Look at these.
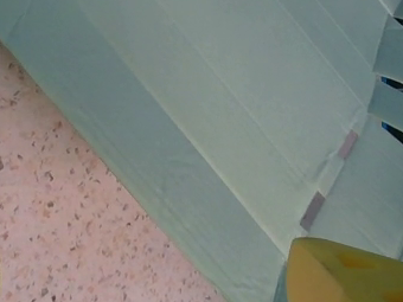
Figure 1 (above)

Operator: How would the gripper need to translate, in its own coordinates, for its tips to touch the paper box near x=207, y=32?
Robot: Right: 29 mm / up: 1 mm / forward: 133 mm.
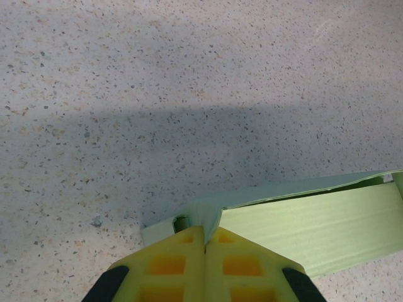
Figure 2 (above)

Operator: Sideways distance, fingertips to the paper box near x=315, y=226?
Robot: Right: 59 mm.
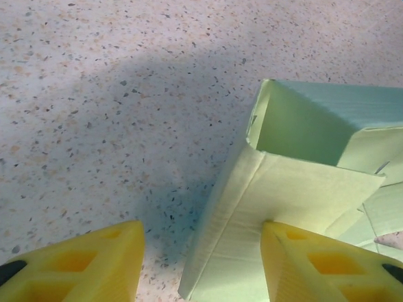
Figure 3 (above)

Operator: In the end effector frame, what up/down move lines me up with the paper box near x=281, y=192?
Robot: Up: 21 mm.
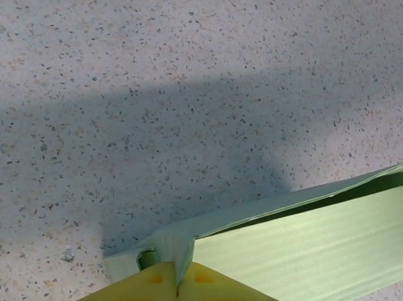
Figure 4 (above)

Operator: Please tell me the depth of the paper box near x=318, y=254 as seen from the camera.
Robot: 127 mm.
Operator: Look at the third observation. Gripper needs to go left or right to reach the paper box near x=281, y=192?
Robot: Right.
